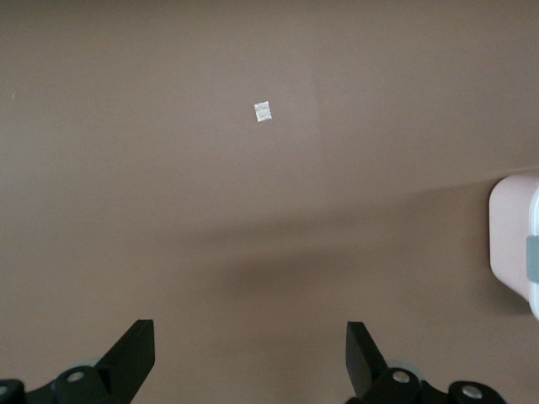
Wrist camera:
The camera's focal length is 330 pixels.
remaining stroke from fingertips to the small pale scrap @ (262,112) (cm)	39
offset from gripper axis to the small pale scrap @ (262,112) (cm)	1 to the left and 18 up
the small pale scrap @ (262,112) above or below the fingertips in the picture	above
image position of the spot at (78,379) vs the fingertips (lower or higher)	lower
